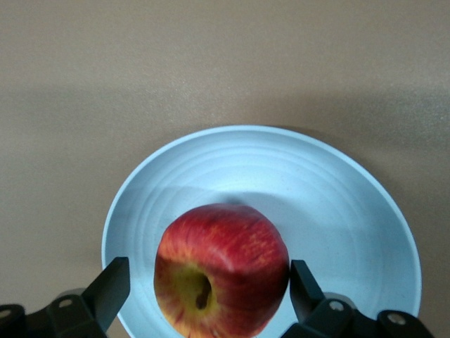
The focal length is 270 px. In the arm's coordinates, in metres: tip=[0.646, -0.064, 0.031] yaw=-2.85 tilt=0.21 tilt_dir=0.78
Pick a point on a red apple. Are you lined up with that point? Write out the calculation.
Red apple: at (221, 271)
Going straight down, the gripper lands at: (210, 275)
Offset right in the image ≈ 0.013 m
Offset up in the image ≈ 0.020 m
Image right, in the arm's axes = (cos(yaw), sin(yaw)) = (cos(-2.85), sin(-2.85)) = (-0.958, -0.287)
Image up, in the arm's axes = (-sin(yaw), cos(yaw)) = (0.287, -0.958)
Move = offset right · image right + offset up · image up = 0.013 · (-0.958, -0.287) + 0.020 · (0.287, -0.958) = (-0.007, -0.023) m
Target = tip + move = (0.646, -0.064) + (-0.007, -0.023) = (0.639, -0.087) m
Distance to move = √((-0.007)² + (-0.023)²) = 0.024 m
Lined up (within 0.02 m)? 0.024 ≥ 0.02, so no
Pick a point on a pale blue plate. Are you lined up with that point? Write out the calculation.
Pale blue plate: at (330, 189)
Going straight down, the gripper lands at: (210, 275)
Offset right in the image ≈ 0.069 m
Offset up in the image ≈ 0.050 m
Image right, in the arm's axes = (cos(yaw), sin(yaw)) = (cos(-2.85), sin(-2.85)) = (-0.958, -0.287)
Image up, in the arm's axes = (-sin(yaw), cos(yaw)) = (0.287, -0.958)
Move = offset right · image right + offset up · image up = 0.069 · (-0.958, -0.287) + 0.050 · (0.287, -0.958) = (-0.052, -0.068) m
Target = tip + move = (0.646, -0.064) + (-0.052, -0.068) = (0.594, -0.132) m
Distance to move = √((-0.052)² + (-0.068)²) = 0.086 m
Lined up (within 0.02 m)? 0.086 ≥ 0.02, so no
